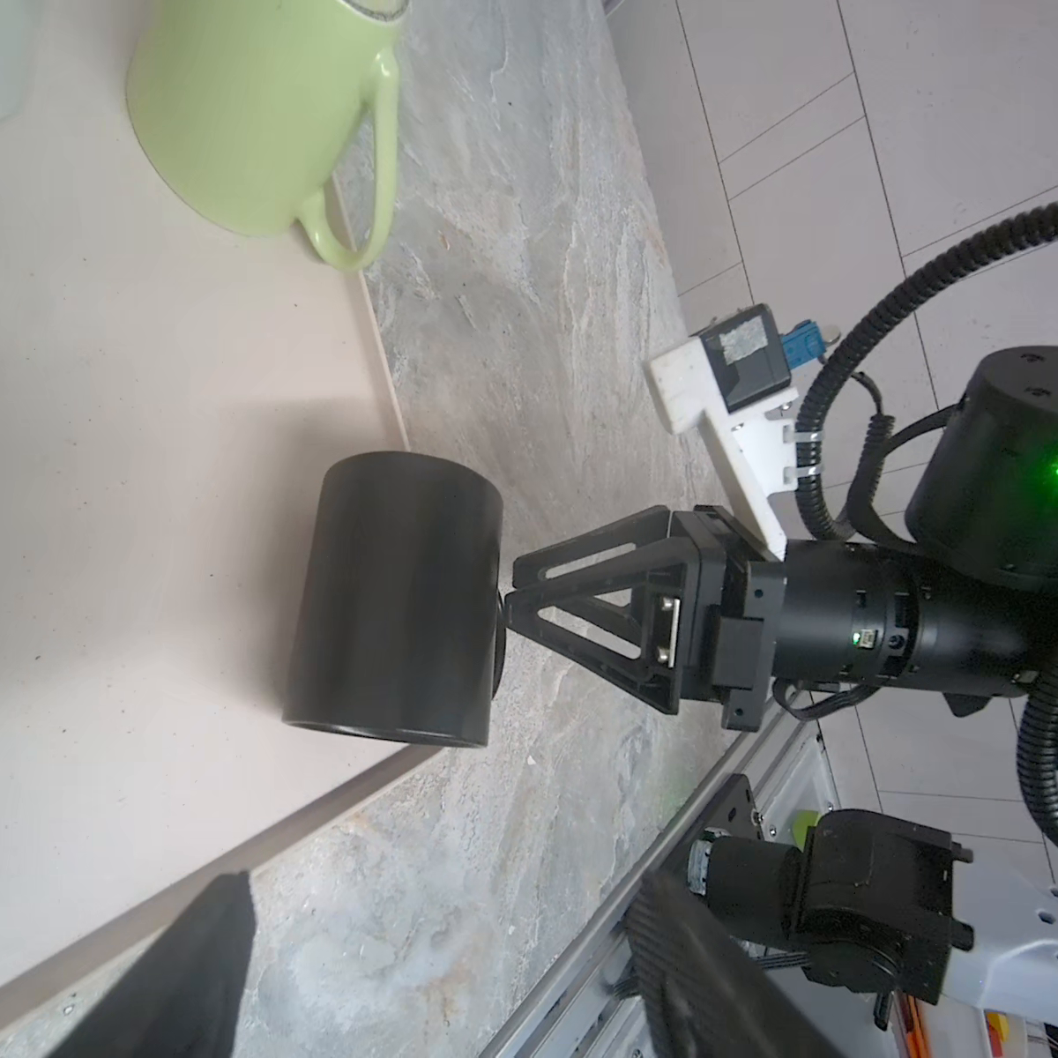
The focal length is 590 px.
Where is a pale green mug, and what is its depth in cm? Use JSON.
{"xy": [257, 78], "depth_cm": 21.2}
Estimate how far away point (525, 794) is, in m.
0.344
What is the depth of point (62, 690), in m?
0.199
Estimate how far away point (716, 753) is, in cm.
50.6
